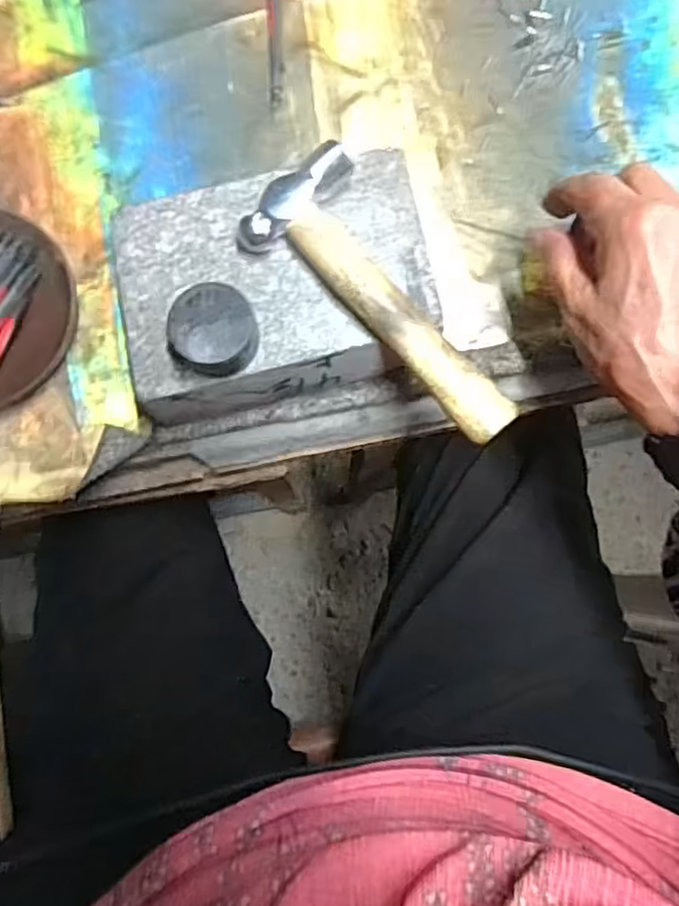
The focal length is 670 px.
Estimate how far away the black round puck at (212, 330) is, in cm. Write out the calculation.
Edges: (212, 281), (212, 378)
Actual span: about 4.3 cm
Span in pixels = 378 - 281 = 97 px
Distance = focal length * actual span / span in pixels = 670 * 4.3 / 97 = 29.7 cm
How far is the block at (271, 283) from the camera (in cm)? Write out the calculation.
Edges: (125, 324), (427, 250)
Actual span: about 15.9 cm
Span in pixels = sqrt((427 - 125)^2 + (324 - 250)^2) = 311 px
Distance = focal length * actual span / span in pixels = 670 * 15.9 / 311 = 34.3 cm
